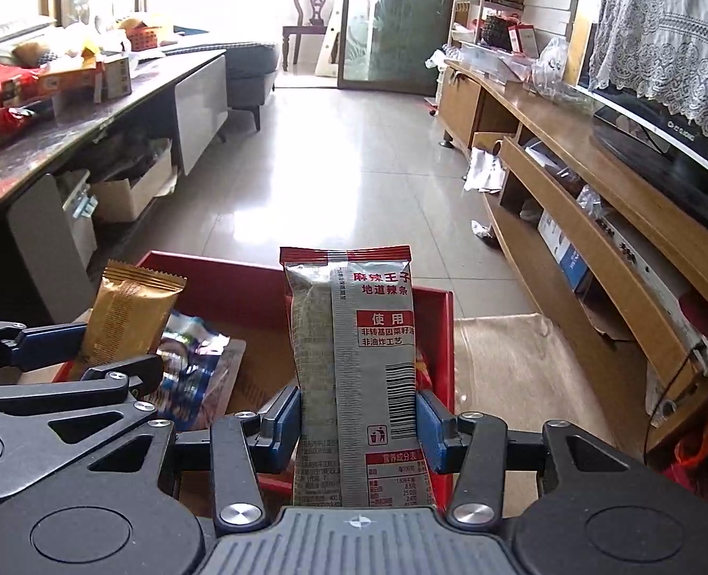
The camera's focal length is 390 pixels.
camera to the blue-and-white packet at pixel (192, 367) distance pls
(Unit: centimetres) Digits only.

24.1

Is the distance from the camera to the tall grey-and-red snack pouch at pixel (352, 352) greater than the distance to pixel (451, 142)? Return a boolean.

false

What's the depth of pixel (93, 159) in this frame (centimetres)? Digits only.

69.2

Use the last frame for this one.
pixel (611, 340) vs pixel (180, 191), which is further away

pixel (180, 191)

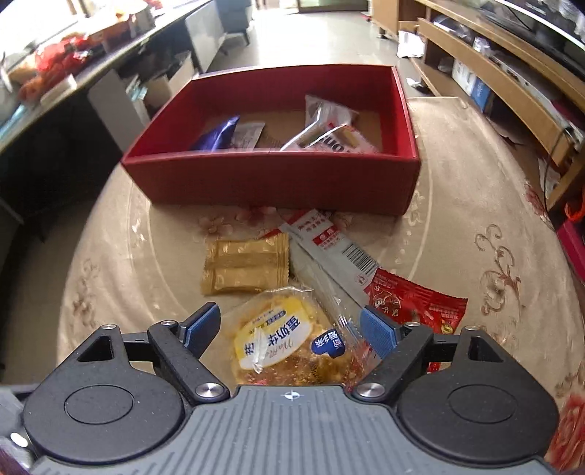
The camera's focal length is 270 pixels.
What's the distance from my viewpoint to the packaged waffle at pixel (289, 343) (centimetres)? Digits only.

15.3

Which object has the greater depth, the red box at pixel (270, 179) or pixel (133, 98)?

pixel (133, 98)

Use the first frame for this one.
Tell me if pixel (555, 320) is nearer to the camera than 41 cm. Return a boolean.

false

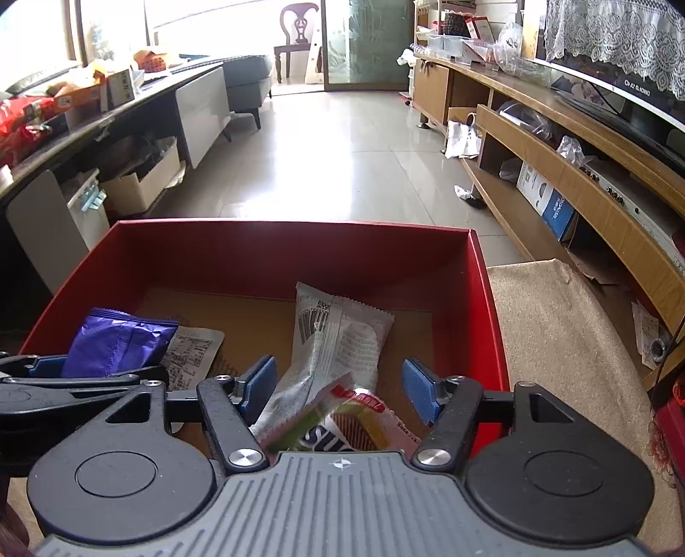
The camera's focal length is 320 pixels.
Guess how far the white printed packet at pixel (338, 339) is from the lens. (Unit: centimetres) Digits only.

17.5

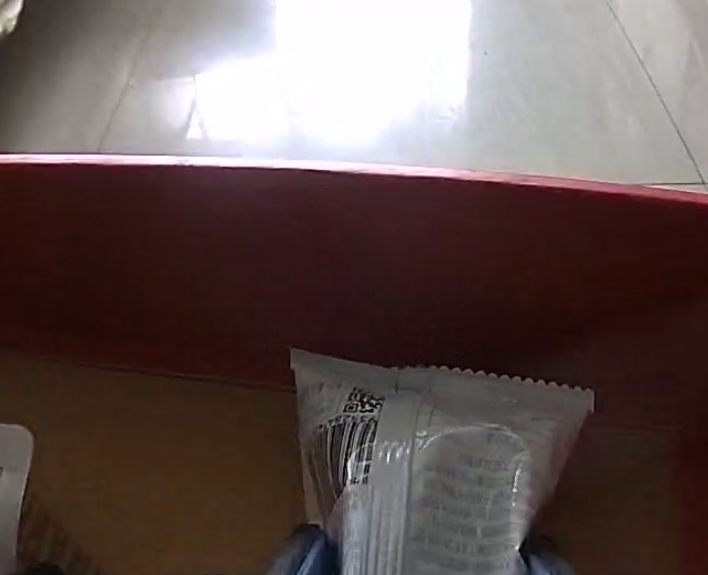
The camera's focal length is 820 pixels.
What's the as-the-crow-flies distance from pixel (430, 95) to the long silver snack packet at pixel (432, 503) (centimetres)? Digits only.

73.6

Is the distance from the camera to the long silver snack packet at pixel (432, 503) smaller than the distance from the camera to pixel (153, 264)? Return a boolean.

true

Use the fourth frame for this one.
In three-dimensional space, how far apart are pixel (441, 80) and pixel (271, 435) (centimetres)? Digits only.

69.9

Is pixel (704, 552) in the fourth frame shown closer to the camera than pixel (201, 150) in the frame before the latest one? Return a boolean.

true

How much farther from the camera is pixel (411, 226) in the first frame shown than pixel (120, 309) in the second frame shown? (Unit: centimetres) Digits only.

81.7

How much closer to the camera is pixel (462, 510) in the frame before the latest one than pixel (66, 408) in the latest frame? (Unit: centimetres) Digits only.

17.7

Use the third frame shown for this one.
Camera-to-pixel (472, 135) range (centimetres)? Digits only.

79.6

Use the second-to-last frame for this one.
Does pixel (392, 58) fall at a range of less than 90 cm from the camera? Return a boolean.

false

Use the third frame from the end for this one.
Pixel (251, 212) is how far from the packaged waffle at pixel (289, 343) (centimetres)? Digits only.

14.2

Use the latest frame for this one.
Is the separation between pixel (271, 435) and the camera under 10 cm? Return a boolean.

false

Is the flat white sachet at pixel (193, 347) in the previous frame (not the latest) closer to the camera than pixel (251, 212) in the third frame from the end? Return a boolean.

true

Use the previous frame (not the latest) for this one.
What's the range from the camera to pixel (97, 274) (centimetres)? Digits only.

19.4

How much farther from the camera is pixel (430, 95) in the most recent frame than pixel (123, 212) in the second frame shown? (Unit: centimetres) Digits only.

53.6

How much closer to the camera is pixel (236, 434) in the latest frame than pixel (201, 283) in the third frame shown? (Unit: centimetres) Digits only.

3.3

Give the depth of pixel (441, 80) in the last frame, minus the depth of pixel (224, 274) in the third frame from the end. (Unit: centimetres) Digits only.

62.8

